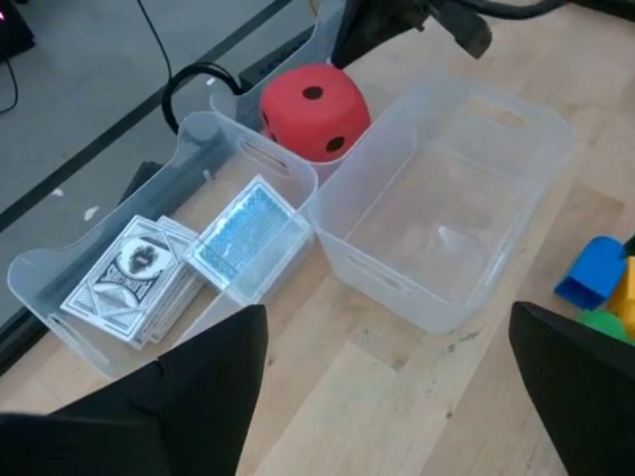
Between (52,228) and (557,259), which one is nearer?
(557,259)

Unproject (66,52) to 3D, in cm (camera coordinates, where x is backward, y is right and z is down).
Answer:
(-203.6, -114.5, -85.2)

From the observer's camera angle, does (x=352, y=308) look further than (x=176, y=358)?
Yes

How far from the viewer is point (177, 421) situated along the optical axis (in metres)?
0.064

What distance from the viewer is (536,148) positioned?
40.3cm

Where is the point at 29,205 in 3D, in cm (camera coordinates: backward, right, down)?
(-158.6, -102.1, -11.5)

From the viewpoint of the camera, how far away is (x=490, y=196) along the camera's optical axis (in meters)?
0.393

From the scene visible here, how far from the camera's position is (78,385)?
0.334 meters

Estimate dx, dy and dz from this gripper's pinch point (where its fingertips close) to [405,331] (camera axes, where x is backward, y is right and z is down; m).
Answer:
(-0.226, 0.052, 0.053)

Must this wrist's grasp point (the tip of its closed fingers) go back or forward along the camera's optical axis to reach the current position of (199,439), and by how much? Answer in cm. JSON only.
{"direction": "back", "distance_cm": 3.7}

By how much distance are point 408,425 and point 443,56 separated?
414 millimetres

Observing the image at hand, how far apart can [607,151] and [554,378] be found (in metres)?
0.422

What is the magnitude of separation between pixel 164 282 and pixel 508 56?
0.452 m

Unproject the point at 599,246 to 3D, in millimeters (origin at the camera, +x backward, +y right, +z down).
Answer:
(-324, 225, 7)

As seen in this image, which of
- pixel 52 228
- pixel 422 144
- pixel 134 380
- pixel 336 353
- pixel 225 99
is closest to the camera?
pixel 134 380

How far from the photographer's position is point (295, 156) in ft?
1.103

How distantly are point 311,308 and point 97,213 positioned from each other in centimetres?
141.9

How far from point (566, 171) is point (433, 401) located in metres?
0.262

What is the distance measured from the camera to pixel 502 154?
1.363 feet

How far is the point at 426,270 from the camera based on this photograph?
360 millimetres

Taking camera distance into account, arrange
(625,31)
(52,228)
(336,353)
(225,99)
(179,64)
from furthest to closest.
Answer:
(179,64)
(52,228)
(625,31)
(225,99)
(336,353)

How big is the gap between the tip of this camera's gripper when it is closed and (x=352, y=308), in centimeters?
24.3

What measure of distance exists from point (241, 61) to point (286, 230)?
1740mm

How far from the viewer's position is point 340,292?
1.167ft

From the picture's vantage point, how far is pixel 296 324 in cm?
34.4

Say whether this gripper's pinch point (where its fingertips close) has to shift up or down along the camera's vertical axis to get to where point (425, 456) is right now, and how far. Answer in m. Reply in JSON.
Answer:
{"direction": "down", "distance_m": 0.129}

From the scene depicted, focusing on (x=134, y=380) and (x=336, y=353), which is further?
(x=336, y=353)
